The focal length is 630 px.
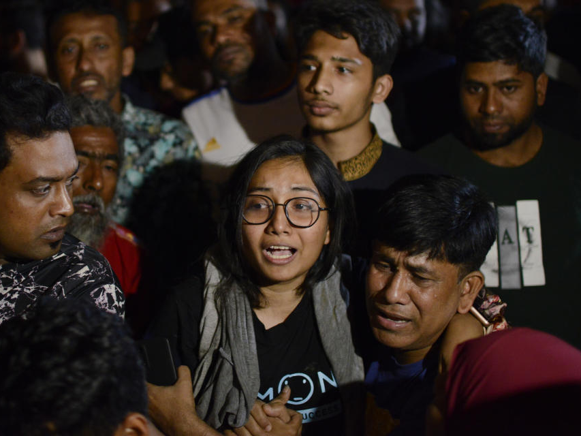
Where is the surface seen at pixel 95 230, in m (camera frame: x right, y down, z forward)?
(-0.89, 0.06, 2.89)

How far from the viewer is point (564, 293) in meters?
2.93

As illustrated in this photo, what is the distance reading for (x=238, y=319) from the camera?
229 cm

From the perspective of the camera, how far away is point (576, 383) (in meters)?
1.28

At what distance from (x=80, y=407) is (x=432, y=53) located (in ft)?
11.3

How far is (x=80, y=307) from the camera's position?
149cm

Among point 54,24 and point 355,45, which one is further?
point 54,24

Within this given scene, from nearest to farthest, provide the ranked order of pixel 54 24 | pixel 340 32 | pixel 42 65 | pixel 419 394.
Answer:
pixel 419 394 → pixel 340 32 → pixel 54 24 → pixel 42 65

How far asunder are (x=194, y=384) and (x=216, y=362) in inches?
4.3

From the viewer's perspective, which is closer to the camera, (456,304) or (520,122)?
(456,304)

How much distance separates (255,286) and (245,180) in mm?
404

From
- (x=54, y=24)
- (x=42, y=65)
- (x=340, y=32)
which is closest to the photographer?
(x=340, y=32)

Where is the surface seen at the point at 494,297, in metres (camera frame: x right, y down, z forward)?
(0.79, 0.31, 2.45)

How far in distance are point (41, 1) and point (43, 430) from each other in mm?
4988

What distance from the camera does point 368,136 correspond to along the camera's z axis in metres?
3.07

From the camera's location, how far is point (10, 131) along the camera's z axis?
6.28ft

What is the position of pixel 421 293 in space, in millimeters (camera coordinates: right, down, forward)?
(466, 269, 2242)

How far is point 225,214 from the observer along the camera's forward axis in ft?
8.44

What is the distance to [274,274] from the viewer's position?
90.9 inches

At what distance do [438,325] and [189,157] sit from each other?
1788 millimetres

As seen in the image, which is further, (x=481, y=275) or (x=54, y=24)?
(x=54, y=24)

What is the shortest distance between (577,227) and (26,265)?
2340 millimetres

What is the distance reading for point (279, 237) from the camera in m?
2.30
